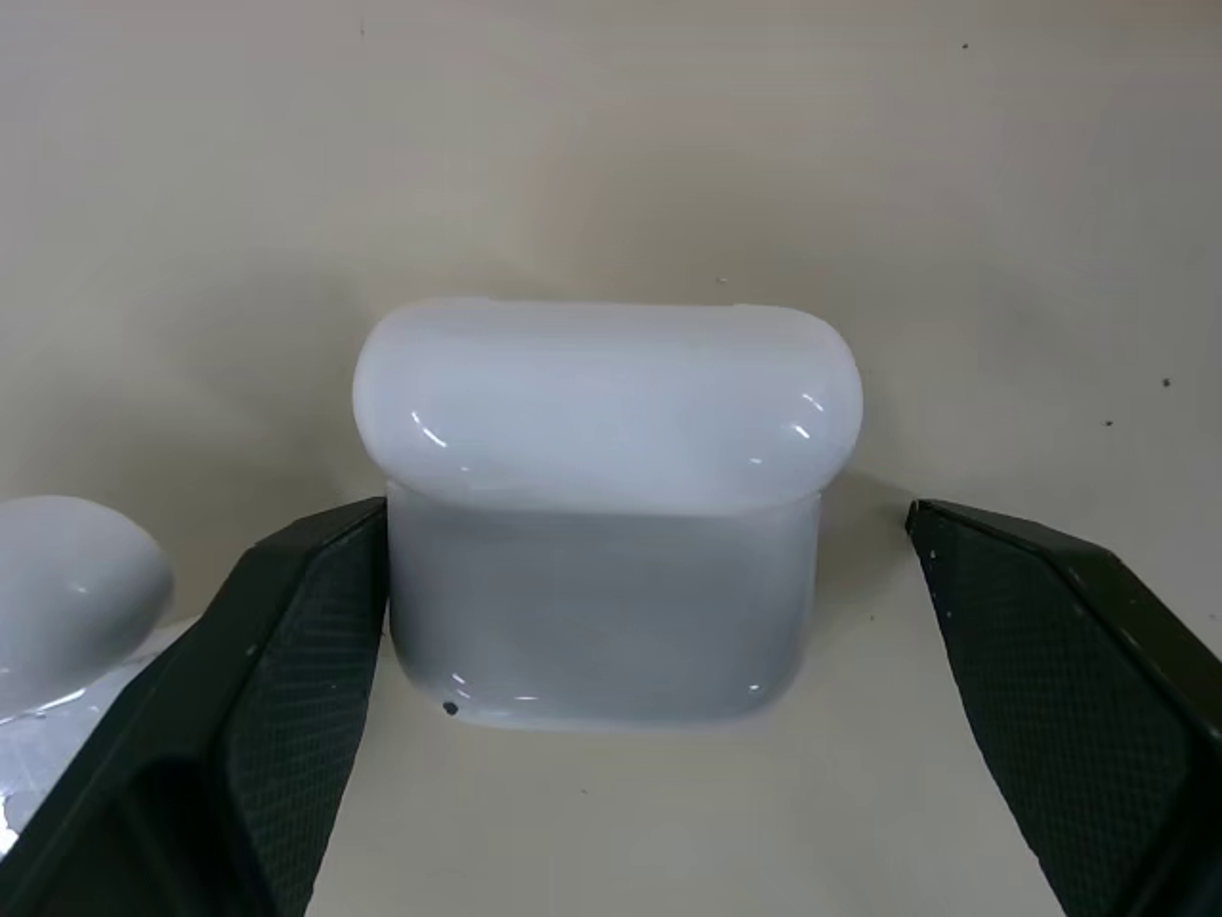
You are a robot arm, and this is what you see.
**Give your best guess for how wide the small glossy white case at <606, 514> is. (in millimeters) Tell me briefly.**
46 mm or so.

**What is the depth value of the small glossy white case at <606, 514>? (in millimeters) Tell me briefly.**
I'd estimate 79 mm.

